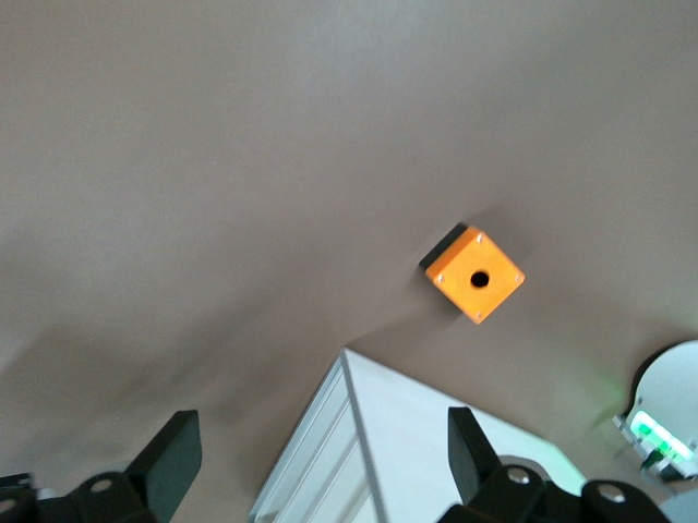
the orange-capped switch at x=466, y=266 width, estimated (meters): 0.10
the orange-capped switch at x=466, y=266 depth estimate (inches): 18
